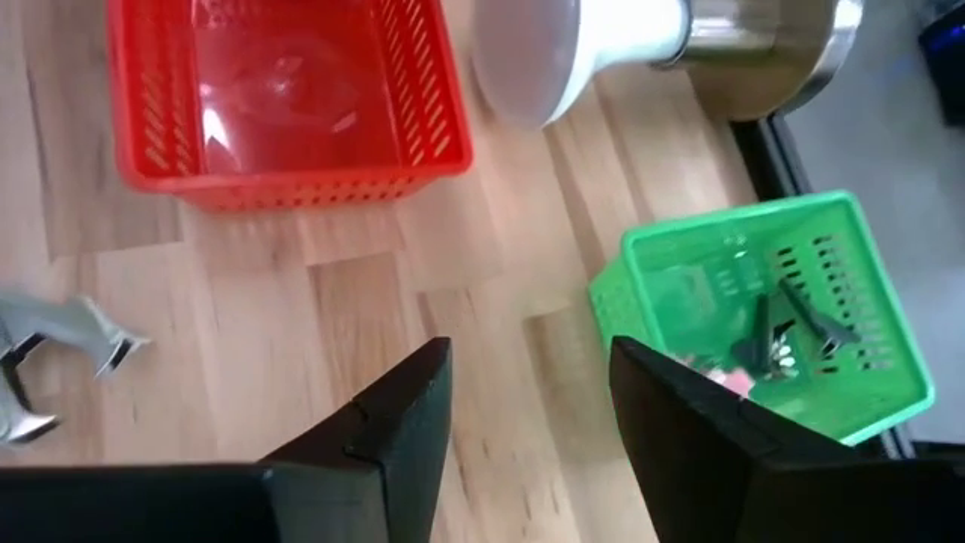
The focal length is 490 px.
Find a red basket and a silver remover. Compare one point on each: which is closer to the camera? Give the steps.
Red basket: pixel (287, 91), depth: about 22.7 cm
Silver remover: pixel (64, 323), depth: about 15.8 cm
Compare the depths: 15.8 < 22.7
Closer: silver remover
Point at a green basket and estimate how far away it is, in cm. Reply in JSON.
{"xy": [756, 315], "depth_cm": 28.6}
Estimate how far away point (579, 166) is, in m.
0.275
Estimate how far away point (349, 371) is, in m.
0.206
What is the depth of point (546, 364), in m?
0.238
